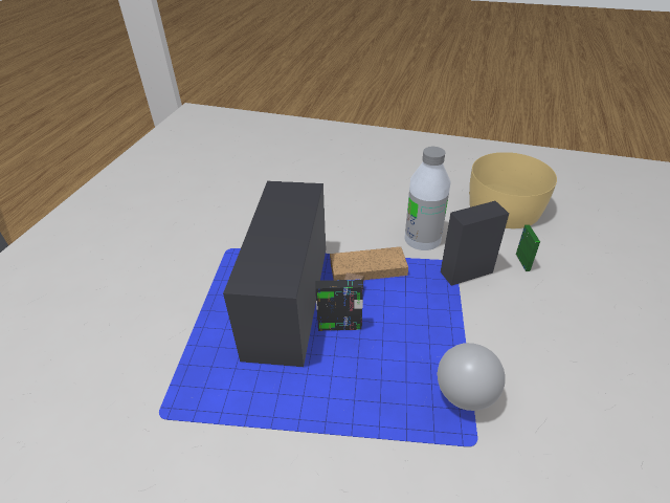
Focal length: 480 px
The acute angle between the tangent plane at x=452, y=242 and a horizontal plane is 90 deg.
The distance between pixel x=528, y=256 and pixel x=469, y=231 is 12.9 cm.
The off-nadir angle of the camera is 49 deg.
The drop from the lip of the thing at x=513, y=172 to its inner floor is 6.0 cm.
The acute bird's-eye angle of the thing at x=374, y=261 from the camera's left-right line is 8 deg.
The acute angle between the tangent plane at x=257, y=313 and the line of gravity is 0 deg.
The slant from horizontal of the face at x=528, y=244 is 90 deg.
